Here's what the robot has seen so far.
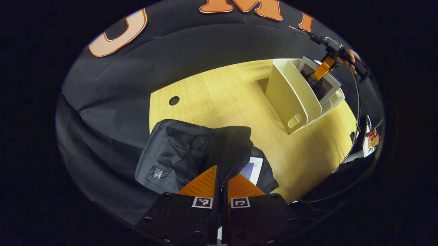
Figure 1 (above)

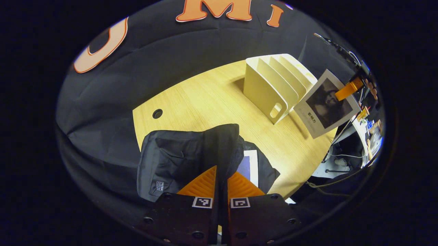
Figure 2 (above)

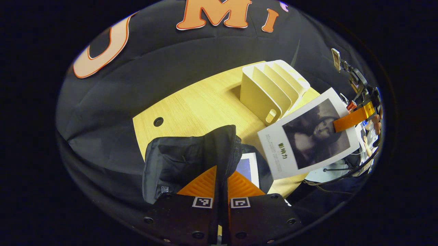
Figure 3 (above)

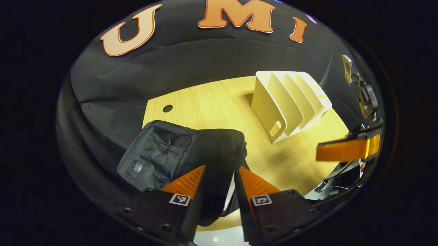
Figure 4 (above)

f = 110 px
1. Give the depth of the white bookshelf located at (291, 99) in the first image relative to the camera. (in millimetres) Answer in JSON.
{"estimate_mm": 274}
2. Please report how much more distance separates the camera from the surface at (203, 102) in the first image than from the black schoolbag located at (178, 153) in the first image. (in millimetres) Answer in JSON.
{"estimate_mm": 132}
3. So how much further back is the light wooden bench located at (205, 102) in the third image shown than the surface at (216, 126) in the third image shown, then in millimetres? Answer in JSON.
{"estimate_mm": 76}
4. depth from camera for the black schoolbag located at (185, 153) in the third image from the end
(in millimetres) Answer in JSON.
{"estimate_mm": 319}
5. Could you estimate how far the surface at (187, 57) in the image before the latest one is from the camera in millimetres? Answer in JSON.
{"estimate_mm": 388}
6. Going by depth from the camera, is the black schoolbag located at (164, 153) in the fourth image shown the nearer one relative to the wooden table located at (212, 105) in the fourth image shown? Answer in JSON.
{"estimate": true}
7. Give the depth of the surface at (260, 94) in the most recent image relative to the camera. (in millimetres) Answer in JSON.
{"estimate_mm": 365}
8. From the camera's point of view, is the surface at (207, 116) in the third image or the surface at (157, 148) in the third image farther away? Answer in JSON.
{"estimate": "surface at (207, 116) in the third image"}
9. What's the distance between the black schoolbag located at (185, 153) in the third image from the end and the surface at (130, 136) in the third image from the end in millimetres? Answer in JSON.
{"estimate_mm": 500}
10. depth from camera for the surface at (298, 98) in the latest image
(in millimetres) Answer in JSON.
{"estimate_mm": 349}
